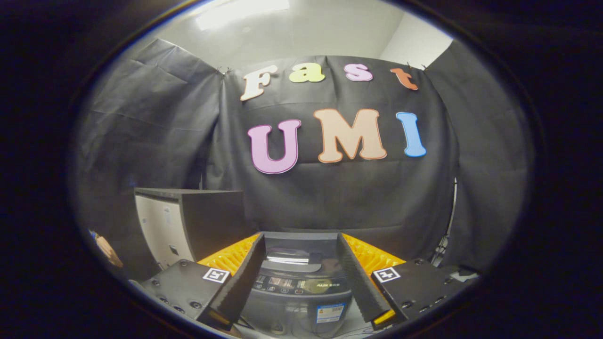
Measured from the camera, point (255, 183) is 79.0 centimeters away.
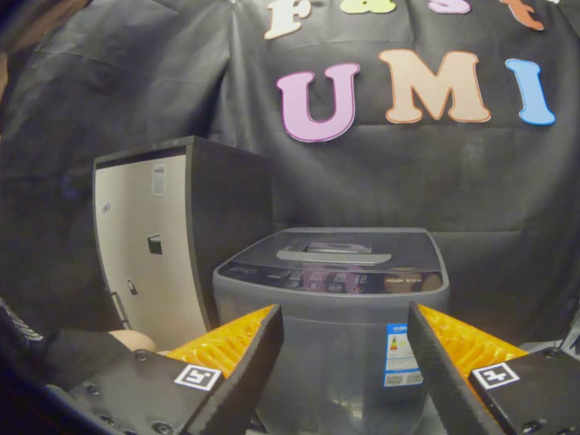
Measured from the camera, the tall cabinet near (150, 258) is 45.4 centimeters away.
